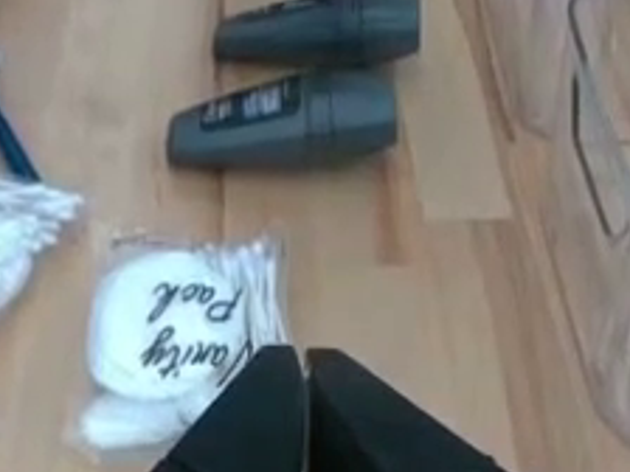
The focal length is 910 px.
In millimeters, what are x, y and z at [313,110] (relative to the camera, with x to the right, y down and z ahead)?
(-2, -58, 422)

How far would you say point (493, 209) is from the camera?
0.434m

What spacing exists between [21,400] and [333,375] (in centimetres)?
28.9

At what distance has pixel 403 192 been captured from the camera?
439mm

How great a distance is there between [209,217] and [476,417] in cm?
15.1

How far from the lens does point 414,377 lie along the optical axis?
37.1cm

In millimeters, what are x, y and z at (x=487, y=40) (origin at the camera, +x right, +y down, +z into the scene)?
(95, -109, 519)

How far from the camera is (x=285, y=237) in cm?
41.8

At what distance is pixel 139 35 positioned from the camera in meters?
0.516

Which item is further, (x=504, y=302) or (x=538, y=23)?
(x=538, y=23)

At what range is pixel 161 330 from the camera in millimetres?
349

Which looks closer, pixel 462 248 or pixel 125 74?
pixel 462 248

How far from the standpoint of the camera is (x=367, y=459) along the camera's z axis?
0.076 metres

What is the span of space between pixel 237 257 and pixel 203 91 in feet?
0.448

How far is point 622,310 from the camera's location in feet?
1.306

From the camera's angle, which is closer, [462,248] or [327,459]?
[327,459]

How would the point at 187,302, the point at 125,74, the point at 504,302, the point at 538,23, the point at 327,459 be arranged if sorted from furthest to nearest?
the point at 125,74 > the point at 538,23 > the point at 504,302 > the point at 187,302 > the point at 327,459

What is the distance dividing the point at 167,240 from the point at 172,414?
0.332 feet

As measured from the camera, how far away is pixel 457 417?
361 millimetres

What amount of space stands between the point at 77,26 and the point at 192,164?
14.4 centimetres

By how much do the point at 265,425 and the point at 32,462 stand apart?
11.20 inches

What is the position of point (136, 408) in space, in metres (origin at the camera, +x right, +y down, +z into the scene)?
(-0.068, 0.065, 0.339)

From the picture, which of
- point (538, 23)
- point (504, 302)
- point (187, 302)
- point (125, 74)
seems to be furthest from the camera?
point (125, 74)
